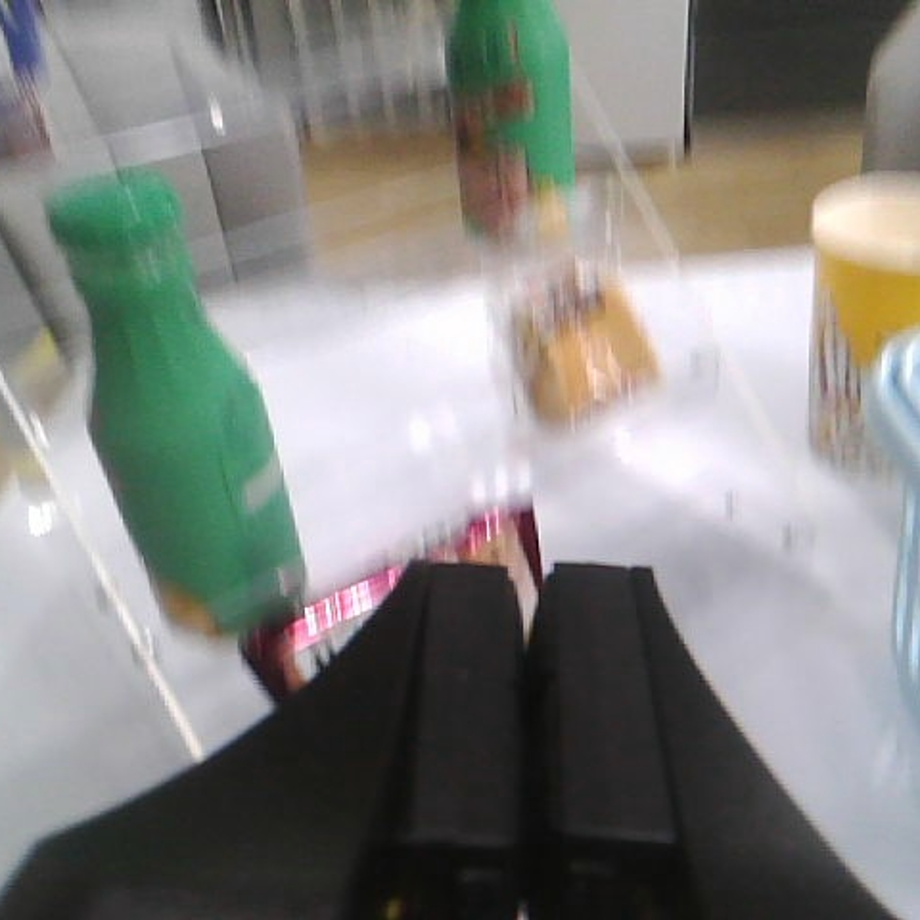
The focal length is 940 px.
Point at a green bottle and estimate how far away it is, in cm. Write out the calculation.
Position in the image: (181, 436)
Edge pixels: (84, 182), (256, 621)
Span in the image = √((256 - 84)² + (621 - 182)²) = 471 px
Real span ≈ 18.7 cm
Depth = focal length · real span / span in the image = 940 · 18.7 / 471 = 37.3 cm
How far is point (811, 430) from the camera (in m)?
0.659
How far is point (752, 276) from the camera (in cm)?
90.0
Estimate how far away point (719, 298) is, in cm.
86.8
